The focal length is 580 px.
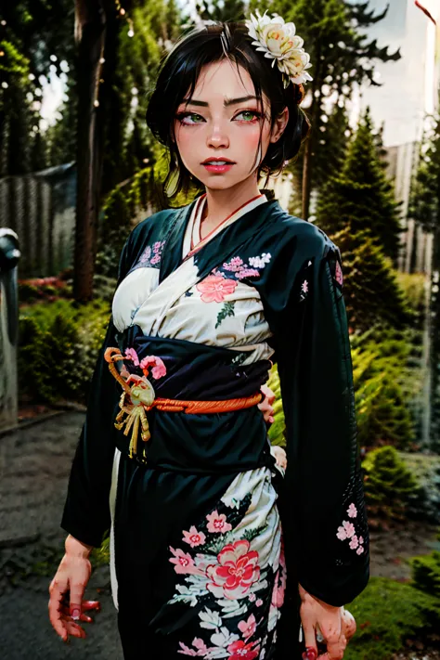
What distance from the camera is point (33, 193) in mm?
3562

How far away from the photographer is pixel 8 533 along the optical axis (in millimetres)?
2801

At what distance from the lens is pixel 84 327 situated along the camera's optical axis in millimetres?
3600

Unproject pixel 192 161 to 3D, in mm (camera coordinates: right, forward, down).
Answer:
(-53, 1131, -327)

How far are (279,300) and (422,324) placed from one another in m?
2.74

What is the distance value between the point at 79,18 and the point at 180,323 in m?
3.05

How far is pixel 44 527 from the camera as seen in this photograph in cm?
287

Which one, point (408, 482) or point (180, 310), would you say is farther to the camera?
point (408, 482)

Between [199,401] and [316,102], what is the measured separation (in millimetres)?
2937

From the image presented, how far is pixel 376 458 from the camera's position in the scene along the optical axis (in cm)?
346

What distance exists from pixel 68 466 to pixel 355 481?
8.24 ft

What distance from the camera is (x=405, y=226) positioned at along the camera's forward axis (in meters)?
3.54

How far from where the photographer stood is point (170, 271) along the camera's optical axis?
1147 mm

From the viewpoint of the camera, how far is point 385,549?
10.4ft

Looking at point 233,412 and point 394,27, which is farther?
point 394,27

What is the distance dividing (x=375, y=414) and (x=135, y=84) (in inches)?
98.6

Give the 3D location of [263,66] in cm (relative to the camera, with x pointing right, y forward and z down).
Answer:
(8, 110, -50)

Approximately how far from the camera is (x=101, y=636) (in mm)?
2307

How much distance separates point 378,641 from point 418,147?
104 inches

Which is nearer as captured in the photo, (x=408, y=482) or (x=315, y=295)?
(x=315, y=295)

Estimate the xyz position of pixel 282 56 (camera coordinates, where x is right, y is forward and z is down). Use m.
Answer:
(0.12, 1.09, -0.51)
